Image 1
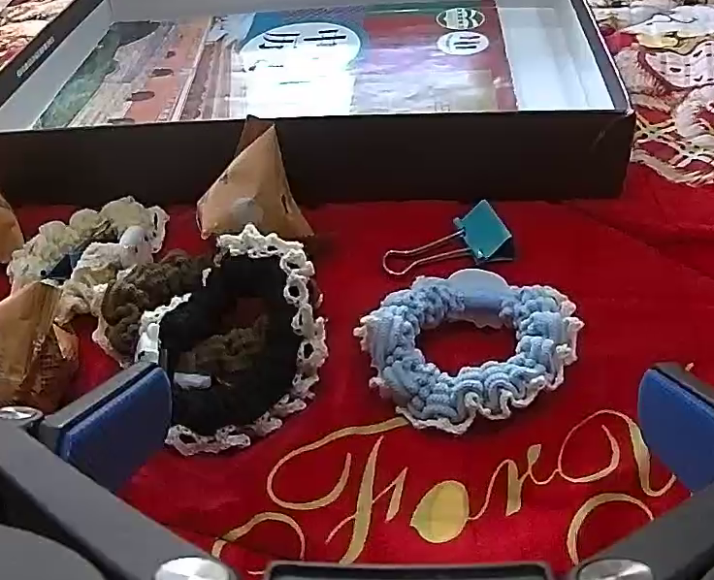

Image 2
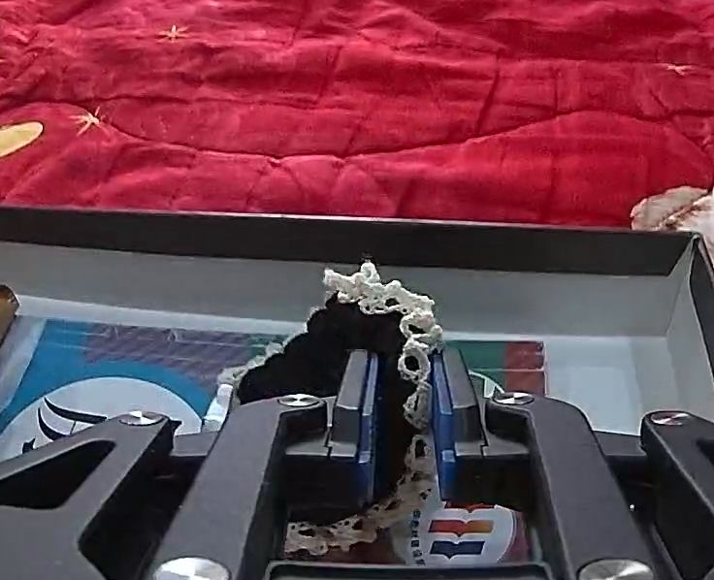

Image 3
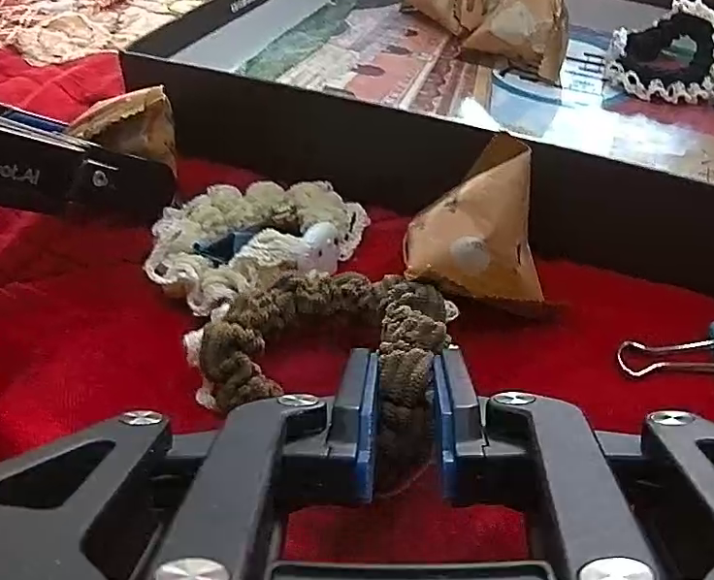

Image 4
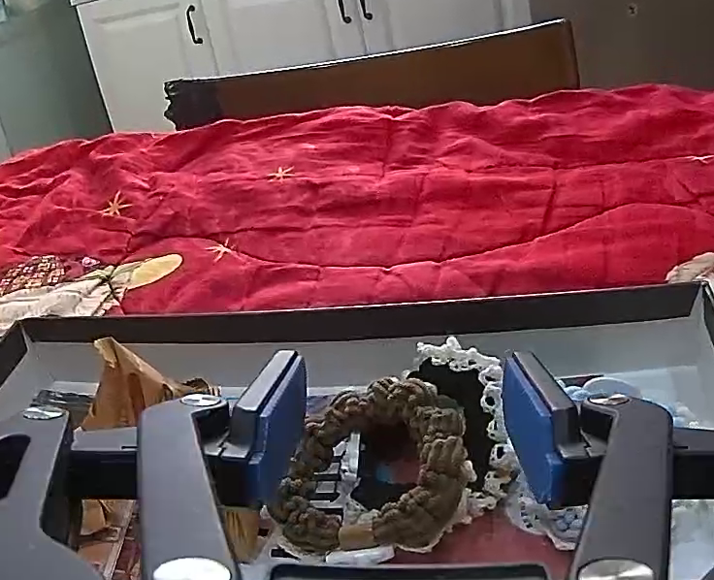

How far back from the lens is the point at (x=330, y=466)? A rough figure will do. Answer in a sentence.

In this image, the depth of the point at (x=330, y=466) is roughly 10 in.

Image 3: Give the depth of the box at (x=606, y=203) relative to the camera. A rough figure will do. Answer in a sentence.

The camera sees the box at (x=606, y=203) at a depth of 9 in.

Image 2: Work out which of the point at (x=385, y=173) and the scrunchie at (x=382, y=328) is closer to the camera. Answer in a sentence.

Of the point at (x=385, y=173) and the scrunchie at (x=382, y=328), the one in front from the camera's view is the scrunchie at (x=382, y=328).

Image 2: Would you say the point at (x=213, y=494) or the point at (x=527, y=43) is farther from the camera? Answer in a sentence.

Of the point at (x=213, y=494) and the point at (x=527, y=43), the one farther from the camera is the point at (x=527, y=43).

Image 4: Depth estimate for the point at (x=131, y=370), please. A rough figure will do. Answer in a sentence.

The depth at the point at (x=131, y=370) is 11 in.

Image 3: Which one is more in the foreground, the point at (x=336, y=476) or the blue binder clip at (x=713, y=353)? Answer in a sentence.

Comparing how far the point at (x=336, y=476) and the blue binder clip at (x=713, y=353) are from the camera, the nearer is the point at (x=336, y=476).

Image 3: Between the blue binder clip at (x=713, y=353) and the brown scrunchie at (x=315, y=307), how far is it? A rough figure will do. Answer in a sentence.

The 3D distance between the brown scrunchie at (x=315, y=307) and the blue binder clip at (x=713, y=353) comes to 5 in.

